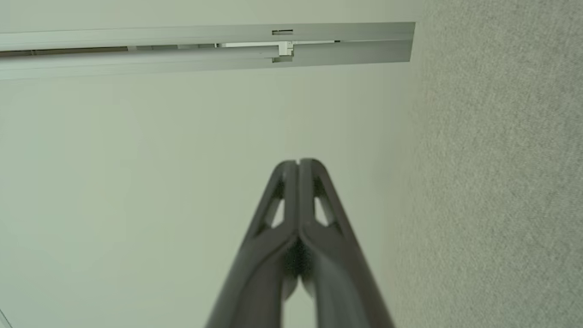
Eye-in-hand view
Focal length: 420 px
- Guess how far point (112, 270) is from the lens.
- about 41.7in
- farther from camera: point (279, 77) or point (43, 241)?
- point (43, 241)
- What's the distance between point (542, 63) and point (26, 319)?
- about 54.3in
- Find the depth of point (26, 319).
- about 46.1in
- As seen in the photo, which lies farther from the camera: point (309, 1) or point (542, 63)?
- point (309, 1)
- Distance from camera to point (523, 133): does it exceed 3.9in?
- yes
